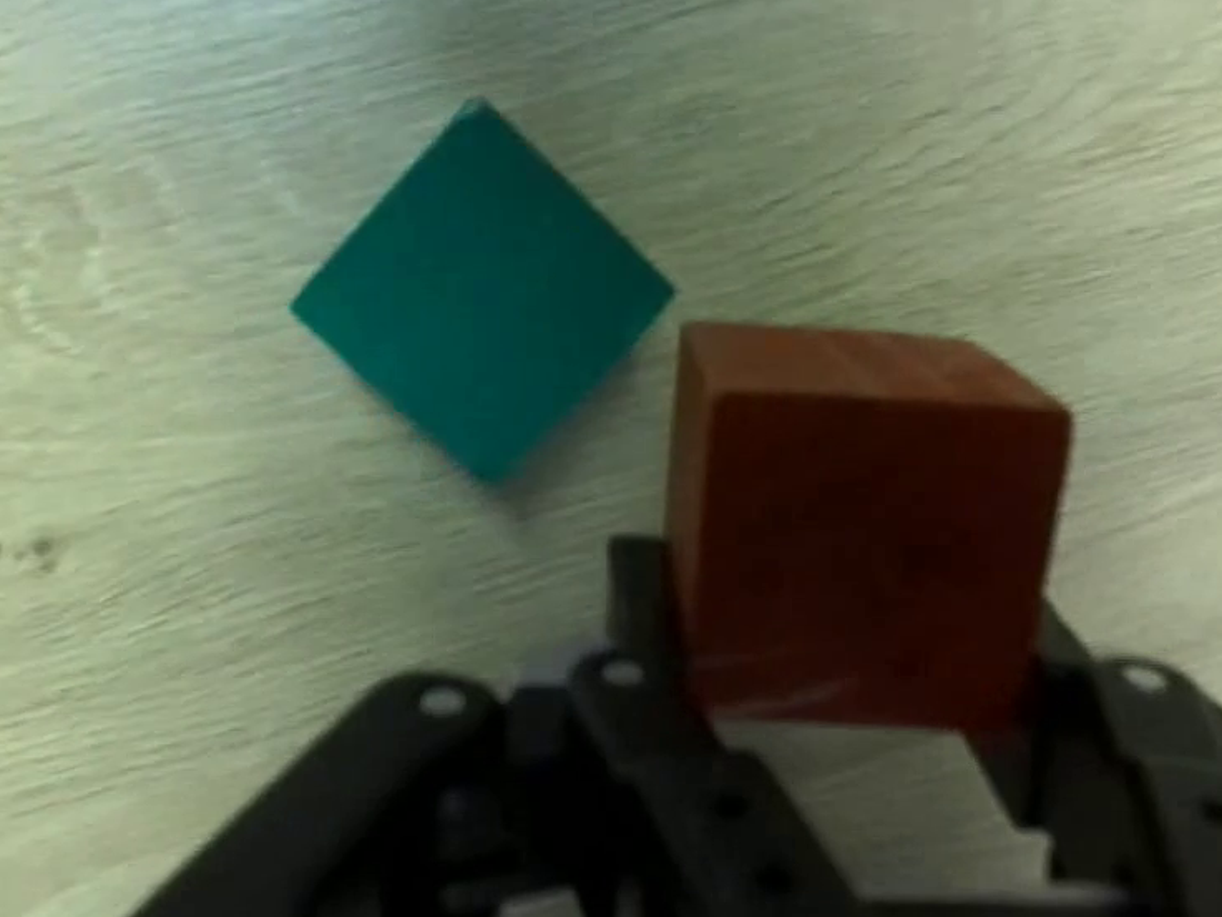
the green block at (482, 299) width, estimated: 5.1cm
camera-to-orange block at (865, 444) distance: 13.4cm
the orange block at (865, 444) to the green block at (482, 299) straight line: 10.2cm
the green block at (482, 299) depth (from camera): 21.9cm
